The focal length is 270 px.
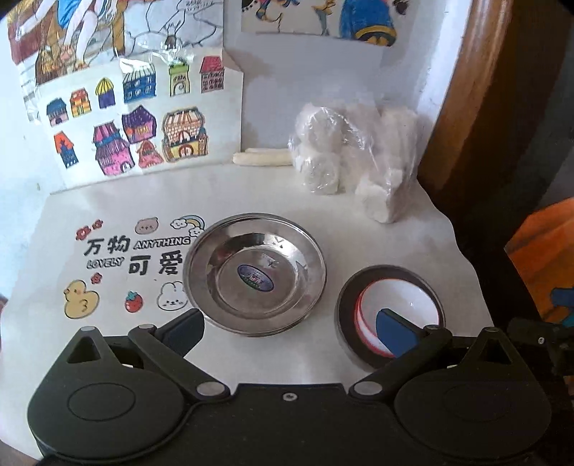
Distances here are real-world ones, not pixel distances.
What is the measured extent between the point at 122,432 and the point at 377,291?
0.869ft

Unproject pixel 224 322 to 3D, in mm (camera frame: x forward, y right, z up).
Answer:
(258, -66, -76)

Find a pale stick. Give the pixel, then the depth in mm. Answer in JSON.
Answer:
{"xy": [261, 157], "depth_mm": 446}

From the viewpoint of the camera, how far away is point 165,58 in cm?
28.9

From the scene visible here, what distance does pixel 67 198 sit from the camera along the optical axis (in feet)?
1.264

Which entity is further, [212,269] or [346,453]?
[212,269]

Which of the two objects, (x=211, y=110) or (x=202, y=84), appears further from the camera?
(x=211, y=110)

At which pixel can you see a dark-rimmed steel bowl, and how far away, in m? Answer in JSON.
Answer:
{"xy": [344, 305], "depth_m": 0.259}

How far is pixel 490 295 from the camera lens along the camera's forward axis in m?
0.425

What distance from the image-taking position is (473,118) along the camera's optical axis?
1.043 ft

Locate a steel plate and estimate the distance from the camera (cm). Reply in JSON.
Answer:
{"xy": [257, 276], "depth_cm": 31.9}

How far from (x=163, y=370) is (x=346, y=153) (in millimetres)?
362

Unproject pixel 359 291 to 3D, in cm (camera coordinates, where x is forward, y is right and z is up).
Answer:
(26.8, 7.2, -4.6)

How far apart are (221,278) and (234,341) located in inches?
3.04

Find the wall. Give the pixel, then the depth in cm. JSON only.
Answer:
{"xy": [269, 89], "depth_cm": 37.6}

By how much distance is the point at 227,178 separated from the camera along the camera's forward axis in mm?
437

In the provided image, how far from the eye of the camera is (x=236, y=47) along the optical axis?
1.004ft

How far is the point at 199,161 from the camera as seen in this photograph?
445mm

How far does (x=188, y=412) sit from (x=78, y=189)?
1.810 feet

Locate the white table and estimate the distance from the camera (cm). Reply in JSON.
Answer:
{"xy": [250, 193], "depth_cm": 41.8}

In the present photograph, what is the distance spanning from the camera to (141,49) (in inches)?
10.37

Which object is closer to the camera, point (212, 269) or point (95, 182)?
point (212, 269)
